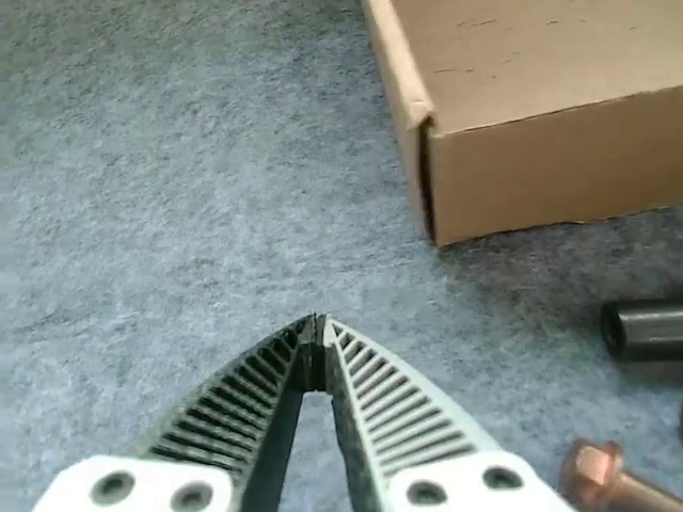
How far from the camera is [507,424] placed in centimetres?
13.8

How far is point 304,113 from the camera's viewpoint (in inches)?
8.27

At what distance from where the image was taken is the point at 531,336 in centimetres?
14.7

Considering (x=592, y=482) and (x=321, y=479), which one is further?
(x=321, y=479)

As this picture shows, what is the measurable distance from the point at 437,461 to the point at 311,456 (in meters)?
0.075

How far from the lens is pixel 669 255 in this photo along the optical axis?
14.9 centimetres

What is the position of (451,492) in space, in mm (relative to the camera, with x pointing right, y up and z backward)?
(16, -34, -69)

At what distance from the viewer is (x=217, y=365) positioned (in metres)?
0.163

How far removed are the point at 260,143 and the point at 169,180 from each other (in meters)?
0.043

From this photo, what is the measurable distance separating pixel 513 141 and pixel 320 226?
83 millimetres

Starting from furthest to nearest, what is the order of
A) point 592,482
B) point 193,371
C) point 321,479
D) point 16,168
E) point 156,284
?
point 16,168 → point 156,284 → point 193,371 → point 321,479 → point 592,482

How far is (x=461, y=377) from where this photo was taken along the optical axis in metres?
0.145

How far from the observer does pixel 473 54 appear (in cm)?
19.8

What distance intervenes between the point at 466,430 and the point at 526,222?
0.091 meters

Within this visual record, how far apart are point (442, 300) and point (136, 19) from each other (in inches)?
9.30

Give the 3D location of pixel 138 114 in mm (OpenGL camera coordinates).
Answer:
(-97, 67, -232)

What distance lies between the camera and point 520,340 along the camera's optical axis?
5.79 inches

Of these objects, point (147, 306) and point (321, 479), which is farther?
point (147, 306)

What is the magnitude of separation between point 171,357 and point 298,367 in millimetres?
75

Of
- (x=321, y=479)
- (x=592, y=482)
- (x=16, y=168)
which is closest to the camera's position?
(x=592, y=482)

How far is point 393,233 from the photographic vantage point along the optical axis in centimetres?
17.4

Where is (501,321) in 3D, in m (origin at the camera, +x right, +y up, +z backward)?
(0.050, -0.021, -0.151)

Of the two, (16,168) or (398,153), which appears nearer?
(398,153)
